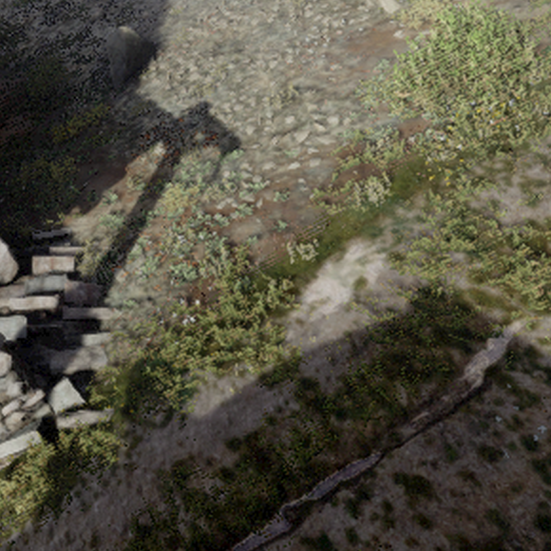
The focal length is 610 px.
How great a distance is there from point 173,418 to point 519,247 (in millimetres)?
4005

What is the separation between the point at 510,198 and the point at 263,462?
13.3 ft

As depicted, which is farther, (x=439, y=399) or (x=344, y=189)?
(x=344, y=189)

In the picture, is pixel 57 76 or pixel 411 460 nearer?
pixel 411 460

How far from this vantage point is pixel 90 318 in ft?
25.7

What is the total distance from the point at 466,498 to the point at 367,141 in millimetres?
4993

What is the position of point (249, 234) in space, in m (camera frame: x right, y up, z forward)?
(-0.40, 0.55, 8.32)

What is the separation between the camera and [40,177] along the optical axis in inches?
423

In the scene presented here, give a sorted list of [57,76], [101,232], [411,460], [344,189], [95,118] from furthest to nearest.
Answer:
[57,76]
[95,118]
[101,232]
[344,189]
[411,460]

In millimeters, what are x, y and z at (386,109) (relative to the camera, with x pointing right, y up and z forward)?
(1484, 2369, 9231)

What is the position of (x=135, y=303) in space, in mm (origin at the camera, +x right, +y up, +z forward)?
(-1877, -368, 7896)

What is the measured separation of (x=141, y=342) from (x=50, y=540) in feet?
8.40

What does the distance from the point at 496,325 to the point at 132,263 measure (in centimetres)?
468

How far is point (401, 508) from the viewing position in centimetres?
555

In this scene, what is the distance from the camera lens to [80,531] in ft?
19.4

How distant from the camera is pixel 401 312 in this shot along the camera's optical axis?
6.58m

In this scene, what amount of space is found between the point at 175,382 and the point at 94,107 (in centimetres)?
743

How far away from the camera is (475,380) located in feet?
20.3

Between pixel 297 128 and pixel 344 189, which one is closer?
pixel 344 189

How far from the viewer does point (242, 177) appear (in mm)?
9053

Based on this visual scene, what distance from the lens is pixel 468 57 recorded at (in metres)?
9.28

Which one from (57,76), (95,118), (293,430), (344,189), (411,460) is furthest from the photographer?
(57,76)

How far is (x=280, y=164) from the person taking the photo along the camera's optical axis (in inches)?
358
